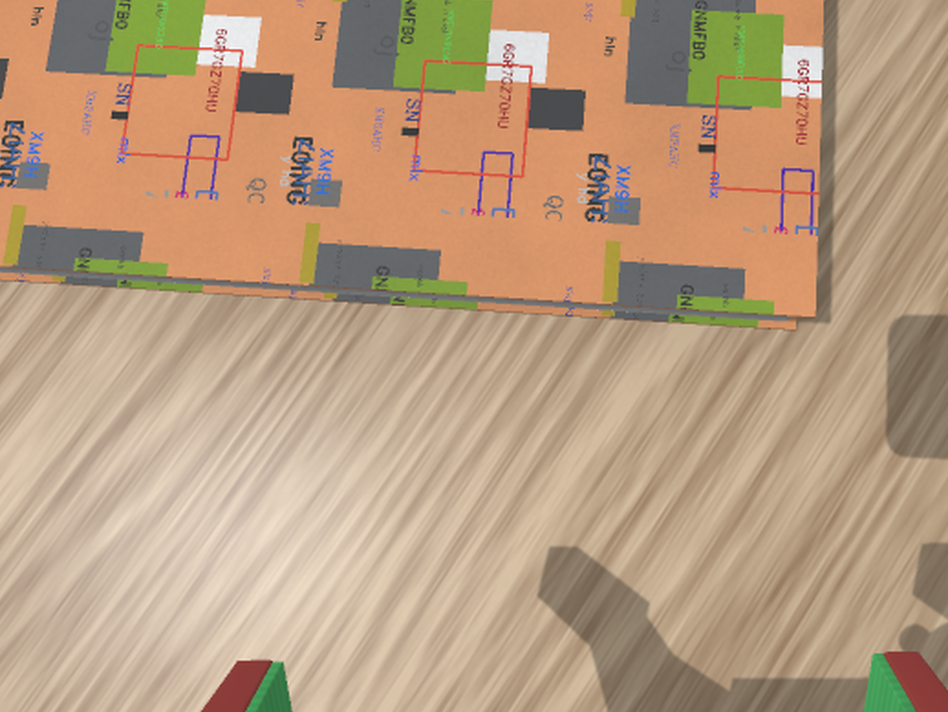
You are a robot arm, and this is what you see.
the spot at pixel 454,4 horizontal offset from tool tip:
left: 1 inch
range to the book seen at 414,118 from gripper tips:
4 inches
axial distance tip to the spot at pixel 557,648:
2 inches
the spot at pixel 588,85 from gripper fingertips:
4 inches
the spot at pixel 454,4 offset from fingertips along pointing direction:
4 inches
